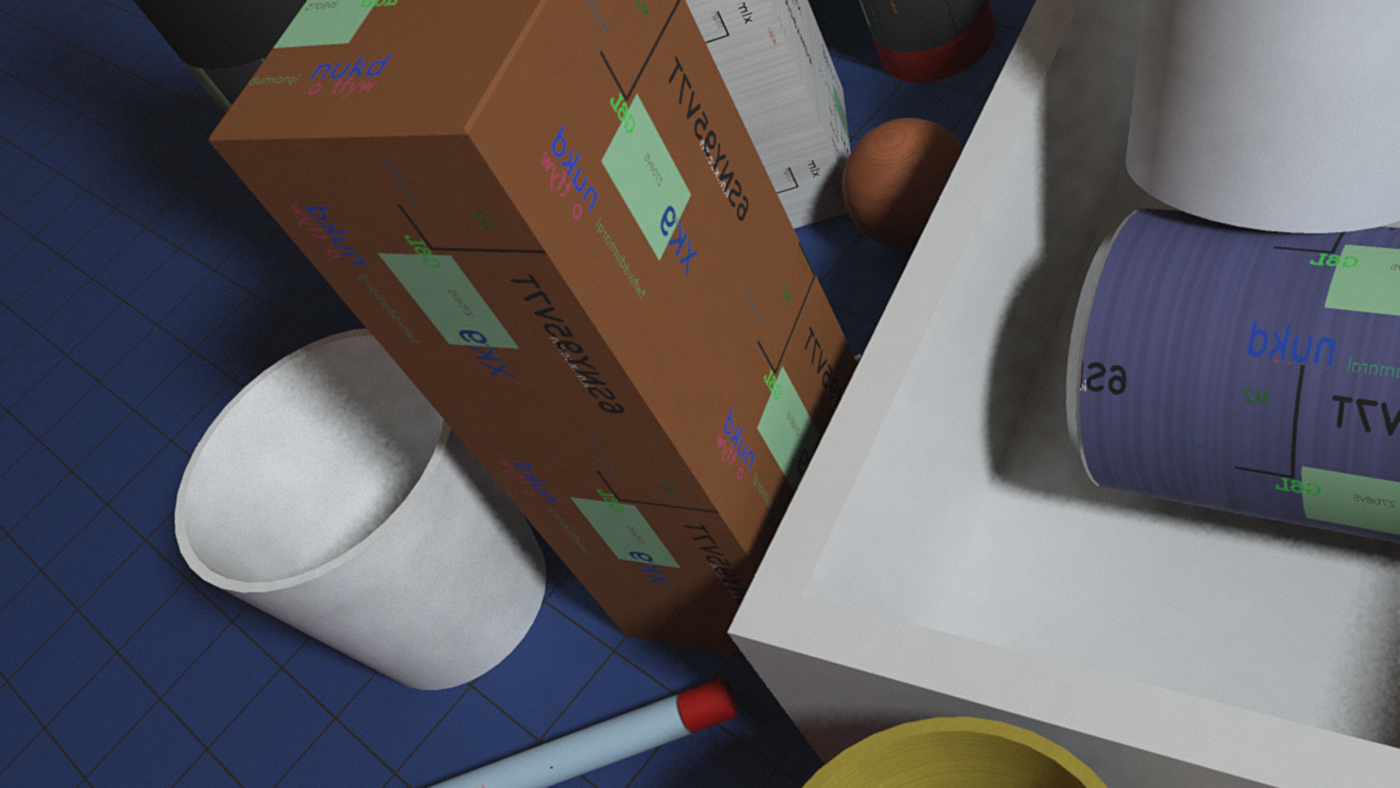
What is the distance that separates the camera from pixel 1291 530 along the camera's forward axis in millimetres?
377

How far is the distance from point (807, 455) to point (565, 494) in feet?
0.214

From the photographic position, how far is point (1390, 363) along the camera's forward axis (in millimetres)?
316

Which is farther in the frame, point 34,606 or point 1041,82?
point 34,606

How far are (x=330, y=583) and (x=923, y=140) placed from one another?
0.743ft

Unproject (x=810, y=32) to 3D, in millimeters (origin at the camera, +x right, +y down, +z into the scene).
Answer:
(39, -127, 512)

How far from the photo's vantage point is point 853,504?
0.348m

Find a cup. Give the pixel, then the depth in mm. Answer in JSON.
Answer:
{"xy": [332, 490], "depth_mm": 465}

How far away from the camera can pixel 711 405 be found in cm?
33.9

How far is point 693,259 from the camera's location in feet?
1.074

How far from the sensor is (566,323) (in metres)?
0.299

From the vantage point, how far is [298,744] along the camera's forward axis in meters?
0.461

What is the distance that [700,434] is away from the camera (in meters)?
0.336

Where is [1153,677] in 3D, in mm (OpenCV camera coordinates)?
(114, 71, 366)

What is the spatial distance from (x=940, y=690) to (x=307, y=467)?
0.768ft

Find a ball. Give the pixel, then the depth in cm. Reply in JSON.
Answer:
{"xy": [898, 179], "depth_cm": 46.0}

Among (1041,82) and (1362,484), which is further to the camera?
(1041,82)

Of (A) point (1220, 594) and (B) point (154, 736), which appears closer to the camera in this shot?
(A) point (1220, 594)
